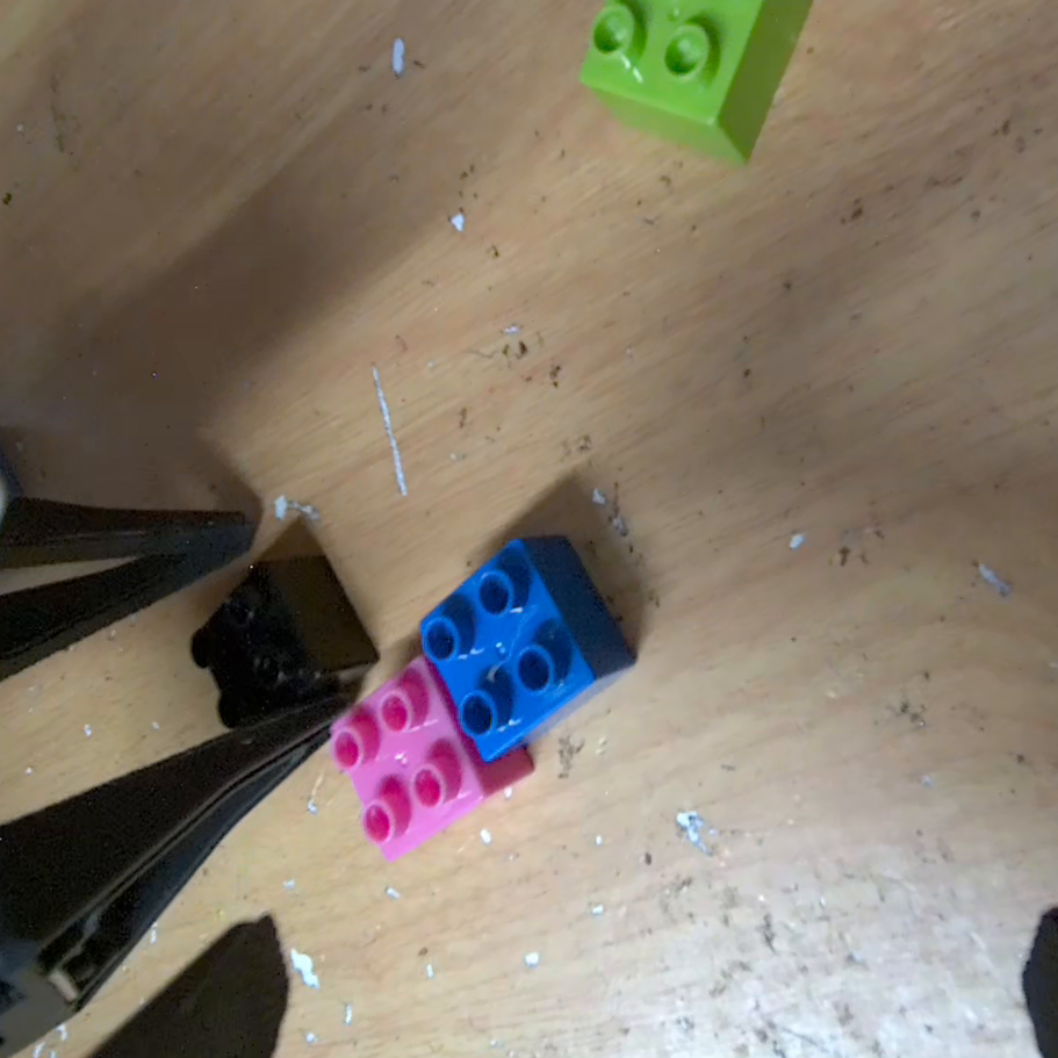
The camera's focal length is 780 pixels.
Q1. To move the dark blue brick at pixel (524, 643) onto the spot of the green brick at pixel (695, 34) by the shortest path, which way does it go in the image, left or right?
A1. Right.

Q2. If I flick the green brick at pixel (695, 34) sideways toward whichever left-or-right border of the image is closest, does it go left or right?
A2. Right.

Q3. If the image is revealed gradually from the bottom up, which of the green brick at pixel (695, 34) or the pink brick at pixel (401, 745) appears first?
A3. The pink brick.

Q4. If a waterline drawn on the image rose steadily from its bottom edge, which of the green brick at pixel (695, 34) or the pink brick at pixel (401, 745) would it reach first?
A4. The pink brick.

